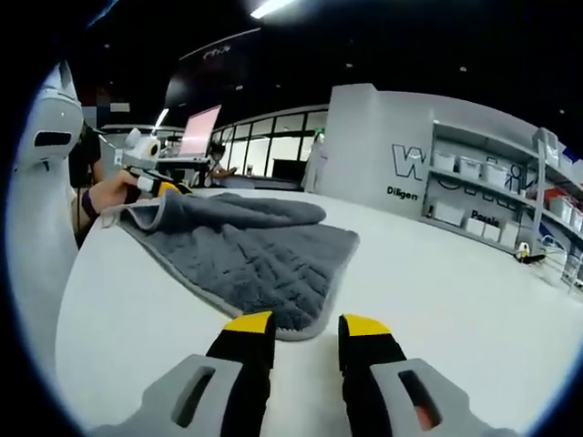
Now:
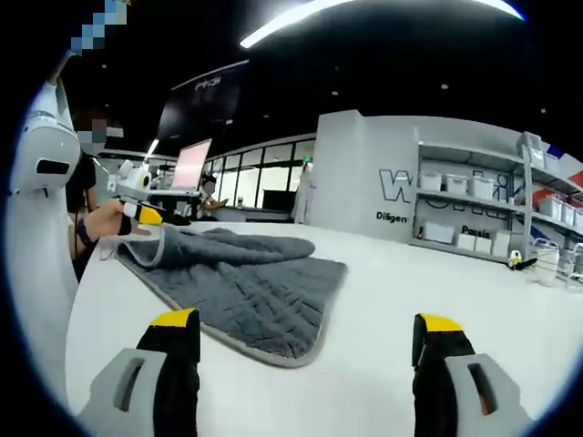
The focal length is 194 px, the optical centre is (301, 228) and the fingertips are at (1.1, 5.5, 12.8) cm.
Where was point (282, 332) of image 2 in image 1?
[284, 299]
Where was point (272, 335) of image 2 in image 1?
[273, 303]
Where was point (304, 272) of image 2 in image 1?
[313, 238]
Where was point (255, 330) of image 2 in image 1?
[254, 296]
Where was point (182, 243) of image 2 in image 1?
[185, 203]
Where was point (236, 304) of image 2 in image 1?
[236, 267]
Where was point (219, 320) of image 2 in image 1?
[217, 284]
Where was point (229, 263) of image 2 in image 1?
[233, 225]
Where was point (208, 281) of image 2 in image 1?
[209, 244]
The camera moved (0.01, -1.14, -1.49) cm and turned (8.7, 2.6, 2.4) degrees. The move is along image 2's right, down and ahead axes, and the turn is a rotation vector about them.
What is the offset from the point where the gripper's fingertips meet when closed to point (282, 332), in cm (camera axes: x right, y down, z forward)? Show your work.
In image 1: (284, 299)
Lens distortion: too large to triangulate
Estimated depth ~ 14.1 cm
Right of the camera ~ -1.6 cm
Down from the camera ~ 8.5 cm
Offset = (right, down, depth) - fingertips = (-1.6, 8.5, 14.1) - (1.1, 5.5, 12.8) = (-2.7, 3.0, 1.3) cm
Between the fingers? no
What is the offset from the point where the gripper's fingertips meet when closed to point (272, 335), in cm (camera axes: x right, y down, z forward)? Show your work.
In image 1: (273, 303)
Lens distortion: too large to triangulate
Estimated depth ~ 13.3 cm
Right of the camera ~ -2.3 cm
Down from the camera ~ 8.4 cm
Offset = (right, down, depth) - fingertips = (-2.3, 8.4, 13.3) - (1.1, 5.5, 12.8) = (-3.4, 2.9, 0.5) cm
Between the fingers? no
